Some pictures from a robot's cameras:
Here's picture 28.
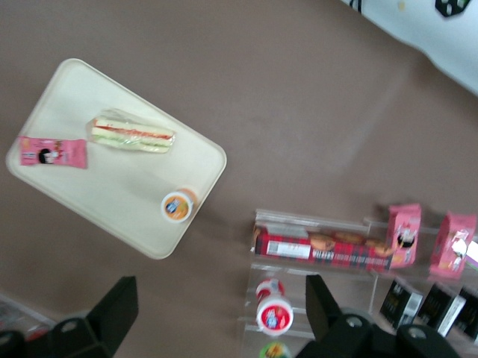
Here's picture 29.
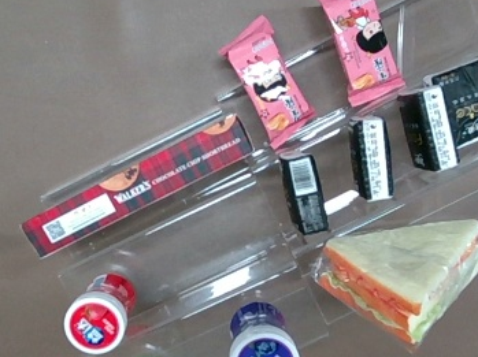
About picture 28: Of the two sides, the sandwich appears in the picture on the left.
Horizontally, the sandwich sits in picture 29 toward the right.
